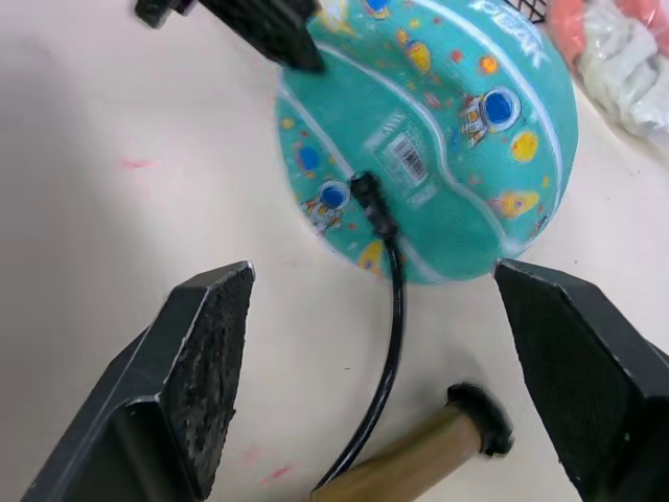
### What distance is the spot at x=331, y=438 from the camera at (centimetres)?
23.0 centimetres

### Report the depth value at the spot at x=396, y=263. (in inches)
9.0 inches

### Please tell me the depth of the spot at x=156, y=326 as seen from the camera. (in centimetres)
6.7 centimetres

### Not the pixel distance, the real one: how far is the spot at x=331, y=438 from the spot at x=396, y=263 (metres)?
0.105 metres

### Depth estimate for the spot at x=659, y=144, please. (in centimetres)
44.1 centimetres

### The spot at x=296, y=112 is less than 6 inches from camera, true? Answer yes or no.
no

